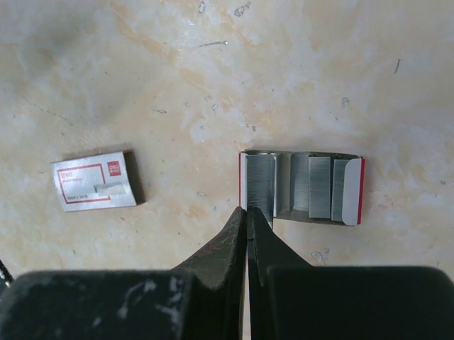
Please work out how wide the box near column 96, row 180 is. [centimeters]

3.8

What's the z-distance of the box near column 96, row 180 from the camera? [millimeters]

216

